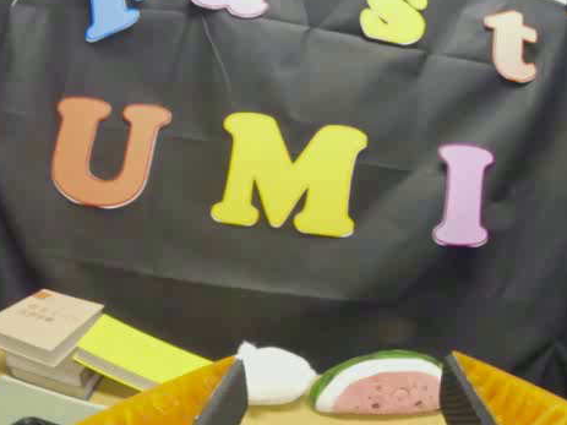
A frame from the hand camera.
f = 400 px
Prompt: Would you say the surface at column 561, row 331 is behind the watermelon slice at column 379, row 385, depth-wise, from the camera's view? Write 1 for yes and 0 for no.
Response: 1

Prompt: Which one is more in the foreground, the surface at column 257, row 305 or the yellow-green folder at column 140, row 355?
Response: yellow-green folder at column 140, row 355

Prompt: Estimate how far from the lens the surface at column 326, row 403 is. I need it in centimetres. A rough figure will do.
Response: 66

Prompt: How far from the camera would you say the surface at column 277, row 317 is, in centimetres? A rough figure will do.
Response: 94

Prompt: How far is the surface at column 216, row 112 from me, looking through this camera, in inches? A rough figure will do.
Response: 37

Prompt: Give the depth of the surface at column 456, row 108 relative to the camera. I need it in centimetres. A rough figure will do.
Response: 95

